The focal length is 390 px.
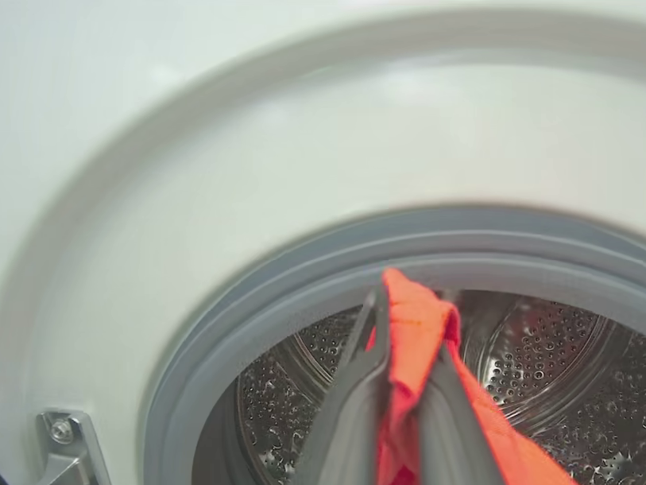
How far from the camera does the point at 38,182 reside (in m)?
0.123

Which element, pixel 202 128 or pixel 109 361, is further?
pixel 109 361

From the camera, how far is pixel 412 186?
0.106 metres

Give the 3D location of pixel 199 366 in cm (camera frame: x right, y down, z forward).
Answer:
(-4.0, 4.1, 13.5)

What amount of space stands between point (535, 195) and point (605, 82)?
3.5 centimetres

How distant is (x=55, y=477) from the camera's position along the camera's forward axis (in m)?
0.165

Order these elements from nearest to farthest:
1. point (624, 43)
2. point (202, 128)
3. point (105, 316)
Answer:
point (624, 43)
point (202, 128)
point (105, 316)

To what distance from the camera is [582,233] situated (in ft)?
0.325

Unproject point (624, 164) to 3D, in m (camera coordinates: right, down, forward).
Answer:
(0.081, -0.021, 0.093)

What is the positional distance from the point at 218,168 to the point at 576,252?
10.6cm

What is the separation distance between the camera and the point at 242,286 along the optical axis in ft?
0.405

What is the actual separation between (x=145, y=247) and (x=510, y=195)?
11.0 centimetres

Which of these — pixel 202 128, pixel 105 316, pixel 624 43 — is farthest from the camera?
pixel 105 316

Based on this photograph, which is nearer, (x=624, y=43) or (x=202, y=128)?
(x=624, y=43)

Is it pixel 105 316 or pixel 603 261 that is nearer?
pixel 603 261

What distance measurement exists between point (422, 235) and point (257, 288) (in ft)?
0.167

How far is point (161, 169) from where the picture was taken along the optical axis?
122 millimetres

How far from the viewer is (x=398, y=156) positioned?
10.5 cm

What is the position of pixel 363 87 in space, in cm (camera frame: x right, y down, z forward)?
(1.1, -4.2, 10.4)

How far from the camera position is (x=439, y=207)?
106 mm

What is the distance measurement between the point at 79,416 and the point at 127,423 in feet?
0.064

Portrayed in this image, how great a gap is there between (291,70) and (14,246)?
0.101 meters

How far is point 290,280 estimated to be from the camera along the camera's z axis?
0.386ft
